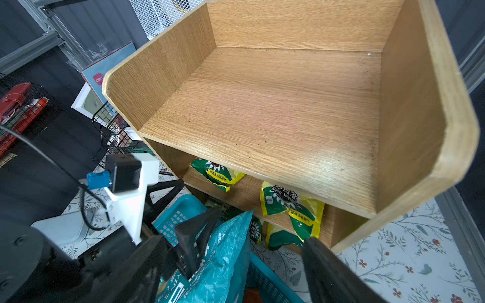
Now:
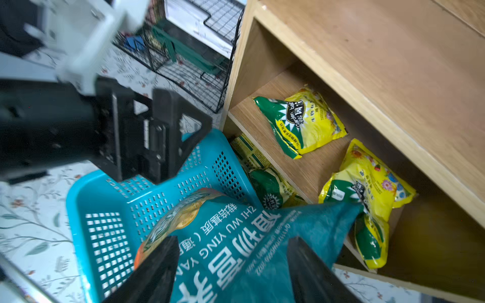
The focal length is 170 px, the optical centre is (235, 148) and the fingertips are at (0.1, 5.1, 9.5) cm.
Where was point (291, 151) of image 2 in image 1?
[221, 187]
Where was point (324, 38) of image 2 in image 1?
[175, 128]
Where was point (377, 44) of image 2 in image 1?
[210, 111]
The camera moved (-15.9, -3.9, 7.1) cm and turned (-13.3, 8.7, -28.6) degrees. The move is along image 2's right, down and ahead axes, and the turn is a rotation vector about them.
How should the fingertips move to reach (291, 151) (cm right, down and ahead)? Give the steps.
In image 1: (221, 187)
Lens distortion: small
Without the rotation = (221, 187) rotated by (13.3, -8.7, 28.6) degrees = (188, 131)
Parallax in x = 188 - 291 = -103 px
Pixels from centre = 188 - 235 = -47 px
Depth = (focal length * move right - pixels from centre * move ahead) / parallax = (170 * (-15.9) - (-47) * 7.1) / (-103) = (-2703 - (-333.7)) / (-103) = -2369.3 / (-103) = 23.0 cm
Right of the camera = (x - centre x) * depth / focal length = (291 - 235) * 23.0 / 170 = 7.6 cm
Down from the camera = (y - centre y) * depth / focal length = (151 - 148) * 23.0 / 170 = 0.4 cm
From the fingertips = (right, down, depth) - fingertips = (7.6, 0.4, 23.0) - (0.1, 5.1, 9.5) = (7.5, -4.7, 13.5) cm
Would the fingertips close on that exact spot? no
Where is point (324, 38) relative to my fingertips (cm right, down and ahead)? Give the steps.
In image 1: (175, 128)
Lens distortion: small
Without the rotation = (175, 128) rotated by (13.3, -8.7, 28.6) degrees = (169, 47)
Parallax in x = 169 - 324 = -155 px
Pixels from centre = 169 - 235 = -66 px
Depth = (focal length * move right - pixels from centre * move ahead) / parallax = (170 * (-15.9) - (-66) * 7.1) / (-155) = (-2703 - (-468.6)) / (-155) = -2234.4 / (-155) = 14.4 cm
Right of the camera ≈ 7.6 cm
Down from the camera ≈ -8.8 cm
From the fingertips = (right, down, depth) - fingertips = (7.6, -8.8, 14.4) - (0.1, 5.1, 9.5) = (7.5, -13.9, 4.9) cm
Would the fingertips close on that exact spot? no
